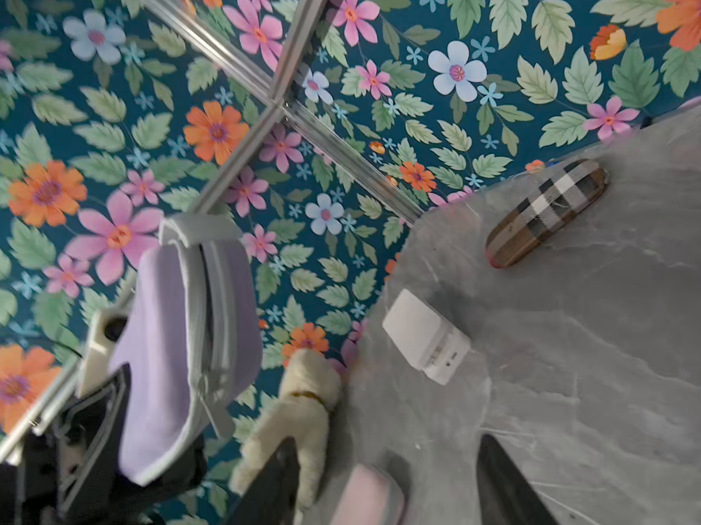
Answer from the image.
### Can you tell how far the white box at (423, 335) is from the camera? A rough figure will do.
It's 0.44 metres away.

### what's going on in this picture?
a gripper camera looks down at a grey marbled surface with a white plug-like block, a plaid case and a pinkish item on it, next to a lilac pouch, a cream plush toy and a bright floral backdrop.

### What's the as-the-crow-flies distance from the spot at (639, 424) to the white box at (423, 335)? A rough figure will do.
~0.23 metres

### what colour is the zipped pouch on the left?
light purple with pale grey trim

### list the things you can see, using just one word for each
pouch, charger, plush, case, table, flowers, gripper

